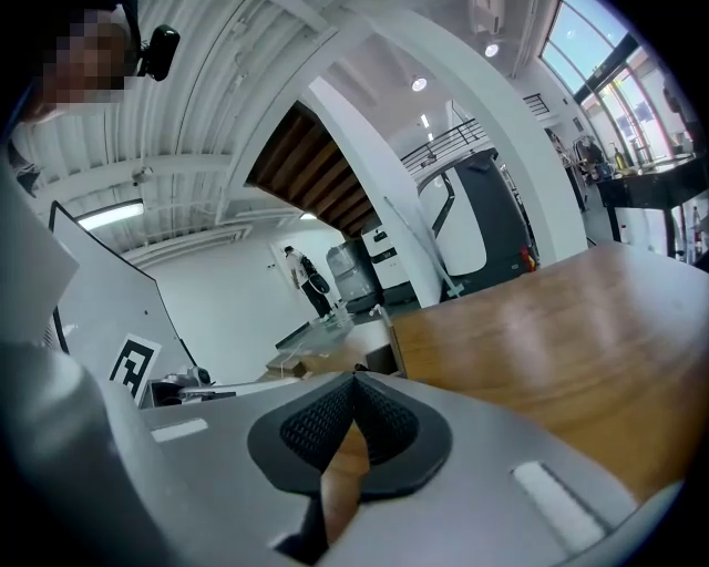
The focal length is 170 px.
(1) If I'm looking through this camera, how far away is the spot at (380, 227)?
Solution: Approx. 5.9 feet
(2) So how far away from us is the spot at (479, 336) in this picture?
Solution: Approx. 0.9 feet
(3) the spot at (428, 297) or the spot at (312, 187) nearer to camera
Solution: The spot at (428, 297)
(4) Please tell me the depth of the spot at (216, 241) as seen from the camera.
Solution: Approx. 8.1 feet
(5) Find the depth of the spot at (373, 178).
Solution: Approx. 3.4 feet
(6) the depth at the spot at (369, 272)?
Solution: Approx. 7.6 feet
